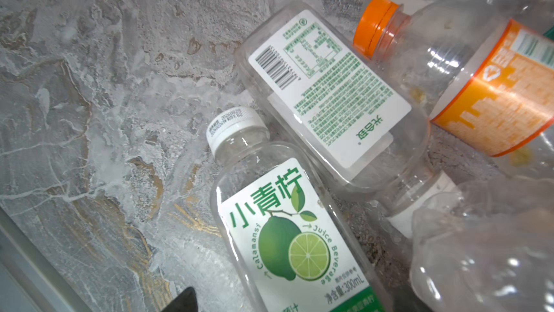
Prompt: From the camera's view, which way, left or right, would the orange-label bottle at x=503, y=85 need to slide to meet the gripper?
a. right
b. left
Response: b

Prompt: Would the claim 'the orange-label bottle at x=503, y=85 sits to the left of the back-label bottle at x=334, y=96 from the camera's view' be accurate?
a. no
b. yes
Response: a

